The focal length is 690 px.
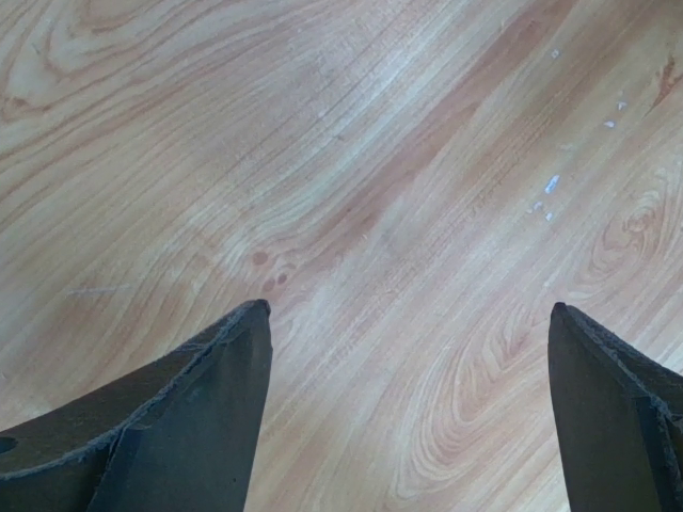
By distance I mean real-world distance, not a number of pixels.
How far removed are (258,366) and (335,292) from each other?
0.434 feet

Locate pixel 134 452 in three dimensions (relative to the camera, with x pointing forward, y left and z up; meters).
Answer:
(0.079, 0.022, -0.022)

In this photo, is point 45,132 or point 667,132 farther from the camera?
point 667,132

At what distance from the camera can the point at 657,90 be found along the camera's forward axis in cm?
29.4

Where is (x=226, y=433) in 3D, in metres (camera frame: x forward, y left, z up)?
(0.115, 0.018, -0.029)

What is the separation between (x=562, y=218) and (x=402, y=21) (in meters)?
0.108

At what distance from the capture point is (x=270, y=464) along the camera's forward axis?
273 millimetres

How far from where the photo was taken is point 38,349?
0.243 meters

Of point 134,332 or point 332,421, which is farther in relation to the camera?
point 332,421

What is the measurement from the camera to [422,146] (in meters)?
0.269

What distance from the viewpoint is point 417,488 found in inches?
11.54

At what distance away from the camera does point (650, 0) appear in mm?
286

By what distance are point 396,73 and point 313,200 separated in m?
0.058

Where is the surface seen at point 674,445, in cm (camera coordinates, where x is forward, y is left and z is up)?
(7.6, -3.8, -2.2)

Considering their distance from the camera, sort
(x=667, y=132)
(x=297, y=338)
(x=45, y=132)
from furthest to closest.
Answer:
(x=667, y=132) → (x=297, y=338) → (x=45, y=132)

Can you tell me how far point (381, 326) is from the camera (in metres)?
0.276

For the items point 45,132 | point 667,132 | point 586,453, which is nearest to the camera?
point 586,453

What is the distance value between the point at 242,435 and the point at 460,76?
7.33 inches

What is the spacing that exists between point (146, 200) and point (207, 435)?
0.506ft

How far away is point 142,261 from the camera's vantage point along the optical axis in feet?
0.812

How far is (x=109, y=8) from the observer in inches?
9.10

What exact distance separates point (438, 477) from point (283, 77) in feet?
0.577

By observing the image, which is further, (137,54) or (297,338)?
(297,338)
